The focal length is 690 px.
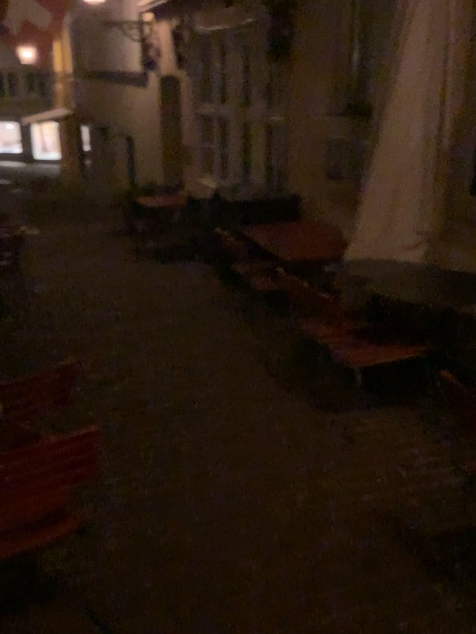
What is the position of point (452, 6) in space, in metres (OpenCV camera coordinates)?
(1.29, -1.87, 4.17)

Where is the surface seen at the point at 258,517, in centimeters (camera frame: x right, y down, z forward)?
(9, 84, 283)

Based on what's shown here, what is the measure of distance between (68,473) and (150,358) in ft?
9.81

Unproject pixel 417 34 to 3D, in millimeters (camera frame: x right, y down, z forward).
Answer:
(1095, -1719, 4215)

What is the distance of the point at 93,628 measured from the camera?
7.17 feet

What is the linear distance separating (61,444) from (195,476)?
1.40m

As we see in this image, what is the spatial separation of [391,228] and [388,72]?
962mm

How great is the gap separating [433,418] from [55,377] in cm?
211

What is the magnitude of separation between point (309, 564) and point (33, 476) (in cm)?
112

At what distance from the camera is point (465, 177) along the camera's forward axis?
4422 millimetres

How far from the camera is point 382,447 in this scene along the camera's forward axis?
11.2ft

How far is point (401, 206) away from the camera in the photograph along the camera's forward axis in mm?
4401

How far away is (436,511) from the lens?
2.79 meters

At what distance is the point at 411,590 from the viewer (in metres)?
2.30

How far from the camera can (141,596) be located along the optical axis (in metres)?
2.35

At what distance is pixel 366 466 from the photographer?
3.21 m

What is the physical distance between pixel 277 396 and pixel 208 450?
0.81m

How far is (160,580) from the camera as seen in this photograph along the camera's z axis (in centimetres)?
244
